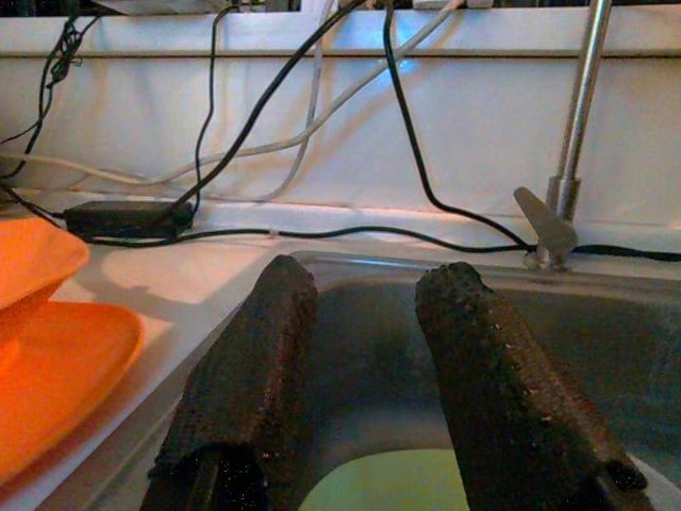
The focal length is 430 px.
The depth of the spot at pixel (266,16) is 17.2 inches.
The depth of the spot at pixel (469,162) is 18.1 inches.
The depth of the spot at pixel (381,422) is 16.3 inches.
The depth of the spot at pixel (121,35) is 18.9 inches.
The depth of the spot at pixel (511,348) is 2.7 inches.
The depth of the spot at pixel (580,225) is 18.3 inches.
